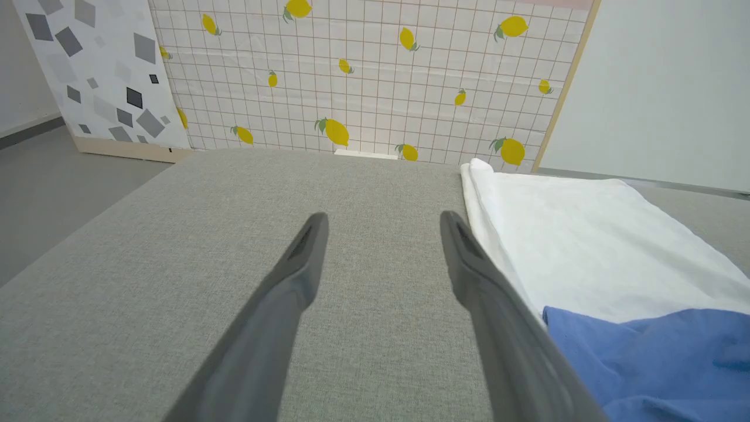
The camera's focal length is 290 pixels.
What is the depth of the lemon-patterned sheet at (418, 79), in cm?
91.2
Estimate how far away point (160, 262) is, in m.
0.27
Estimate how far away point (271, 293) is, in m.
0.07
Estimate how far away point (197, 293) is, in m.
0.24
